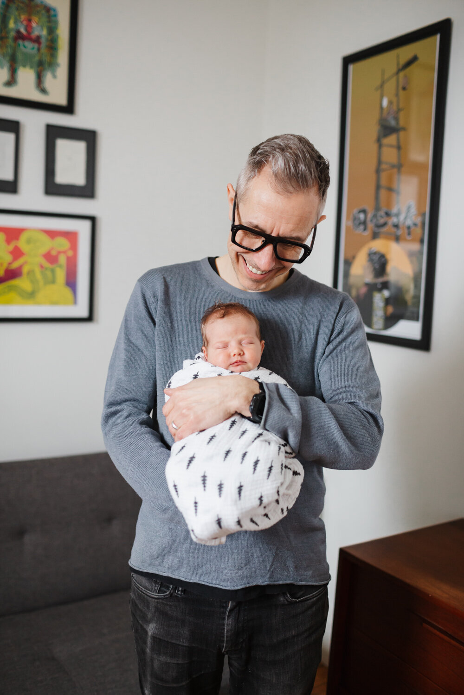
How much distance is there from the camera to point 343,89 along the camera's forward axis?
2236 mm

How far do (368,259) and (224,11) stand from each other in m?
1.38

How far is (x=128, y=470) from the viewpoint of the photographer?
1.10 m

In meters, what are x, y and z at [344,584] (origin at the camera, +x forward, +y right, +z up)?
(1.62, 0.32, -0.68)

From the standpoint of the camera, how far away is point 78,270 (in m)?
2.34

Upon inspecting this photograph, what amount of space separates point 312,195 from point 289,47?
1.83 meters

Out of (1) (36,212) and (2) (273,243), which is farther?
(1) (36,212)

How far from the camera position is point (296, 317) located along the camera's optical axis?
1215 millimetres

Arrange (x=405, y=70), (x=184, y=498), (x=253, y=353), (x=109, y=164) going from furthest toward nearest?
(x=109, y=164) → (x=405, y=70) → (x=253, y=353) → (x=184, y=498)

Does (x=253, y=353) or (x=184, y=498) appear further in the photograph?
(x=253, y=353)

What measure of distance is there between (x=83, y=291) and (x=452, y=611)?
1750 mm

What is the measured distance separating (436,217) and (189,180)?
3.80ft

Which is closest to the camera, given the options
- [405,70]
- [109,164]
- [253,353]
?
[253,353]

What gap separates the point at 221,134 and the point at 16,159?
931 millimetres

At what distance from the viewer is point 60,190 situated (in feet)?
7.40

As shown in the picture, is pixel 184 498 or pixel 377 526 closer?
pixel 184 498

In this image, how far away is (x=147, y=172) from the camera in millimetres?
2449

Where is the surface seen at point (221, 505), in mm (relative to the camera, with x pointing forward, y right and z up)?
(919, -17, -257)

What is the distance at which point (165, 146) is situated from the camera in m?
2.48

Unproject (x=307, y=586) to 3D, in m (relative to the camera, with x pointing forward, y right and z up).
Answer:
(1.15, 0.15, -0.49)

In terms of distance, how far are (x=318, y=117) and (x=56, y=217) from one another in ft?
3.85

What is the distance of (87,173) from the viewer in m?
2.31

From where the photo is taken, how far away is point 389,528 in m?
2.09
